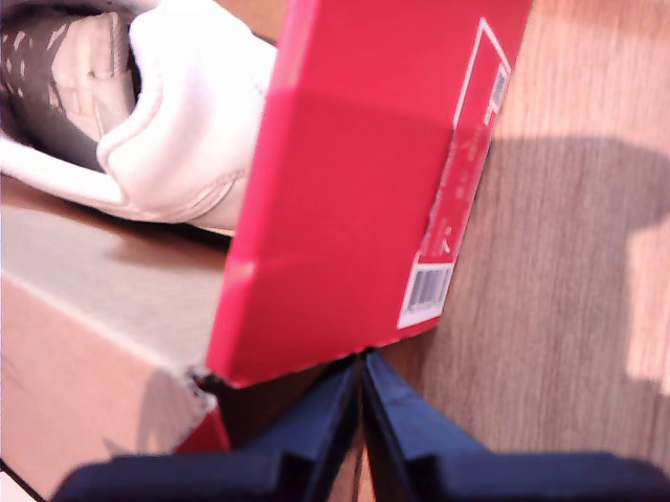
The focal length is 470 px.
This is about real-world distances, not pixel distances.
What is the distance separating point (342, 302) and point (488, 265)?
0.09 metres

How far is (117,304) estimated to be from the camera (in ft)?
0.35

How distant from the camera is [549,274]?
162 mm

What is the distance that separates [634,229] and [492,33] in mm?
76

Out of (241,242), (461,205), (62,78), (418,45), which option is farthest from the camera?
(62,78)

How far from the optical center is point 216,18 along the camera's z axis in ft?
0.43

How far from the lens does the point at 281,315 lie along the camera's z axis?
0.09 meters

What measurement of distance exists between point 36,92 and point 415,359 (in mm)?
204

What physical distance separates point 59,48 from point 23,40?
0.03m

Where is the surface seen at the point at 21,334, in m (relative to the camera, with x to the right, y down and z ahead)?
(-0.079, 0.018, 0.115)

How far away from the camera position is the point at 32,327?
11.1cm

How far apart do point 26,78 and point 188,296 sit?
0.17m

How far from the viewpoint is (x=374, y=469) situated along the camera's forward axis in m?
0.11

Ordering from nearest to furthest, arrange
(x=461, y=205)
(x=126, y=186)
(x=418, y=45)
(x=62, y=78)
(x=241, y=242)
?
1. (x=241, y=242)
2. (x=418, y=45)
3. (x=126, y=186)
4. (x=461, y=205)
5. (x=62, y=78)

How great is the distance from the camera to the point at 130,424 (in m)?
0.09

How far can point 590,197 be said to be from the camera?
0.512ft

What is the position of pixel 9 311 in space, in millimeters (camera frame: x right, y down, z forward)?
(-82, 12, 116)

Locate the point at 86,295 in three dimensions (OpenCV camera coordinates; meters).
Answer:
(-0.059, 0.008, 0.107)

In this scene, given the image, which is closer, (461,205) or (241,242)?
(241,242)

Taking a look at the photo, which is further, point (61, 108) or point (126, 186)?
point (61, 108)

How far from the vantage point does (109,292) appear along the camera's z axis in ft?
0.37

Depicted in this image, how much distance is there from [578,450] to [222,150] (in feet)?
0.48

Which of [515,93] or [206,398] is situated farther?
[515,93]
